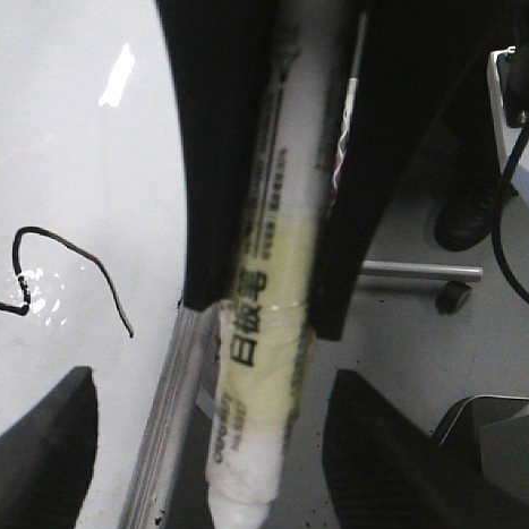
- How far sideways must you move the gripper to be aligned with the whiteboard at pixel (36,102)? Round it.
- Relative to the jaws, the side-to-side position of the whiteboard at pixel (36,102) is 9 centimetres to the left.
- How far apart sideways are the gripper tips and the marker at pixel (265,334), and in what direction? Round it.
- The lateral move that lines the hand up with the marker at pixel (265,334) is 1 centimetre to the right.
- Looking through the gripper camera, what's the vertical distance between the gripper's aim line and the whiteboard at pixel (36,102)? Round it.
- According to the wrist camera, the whiteboard at pixel (36,102) sits relative to the claw's center line at 4 centimetres up.
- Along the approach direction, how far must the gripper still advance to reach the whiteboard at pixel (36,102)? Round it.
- The along-axis distance from the fingertips to the whiteboard at pixel (36,102) works out to 20 centimetres.
